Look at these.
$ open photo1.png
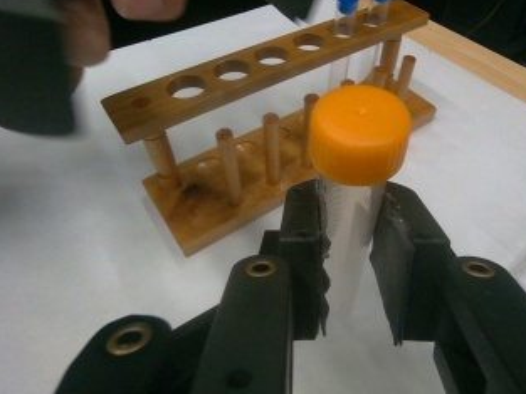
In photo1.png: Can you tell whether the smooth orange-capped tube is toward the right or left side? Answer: right
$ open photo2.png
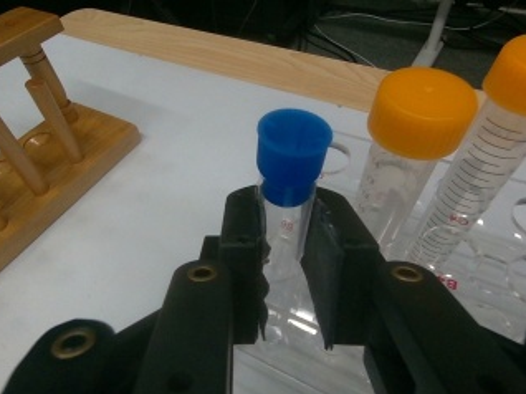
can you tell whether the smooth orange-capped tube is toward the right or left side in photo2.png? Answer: right
